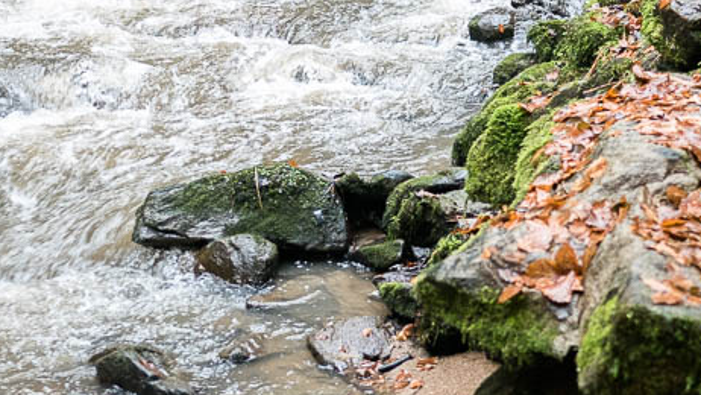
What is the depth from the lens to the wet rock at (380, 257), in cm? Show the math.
Opposite edges: (349, 259), (404, 243)
Actual size parallel to the image plane ~ 34.6 cm
Size in the image = sqrt((404 - 349)**2 + (259 - 243)**2) = 57 px
Focal length ~ 1110 px
Depth = focal length * actual size / size in the image = 1110 * 34.6 / 57 = 673.8 cm
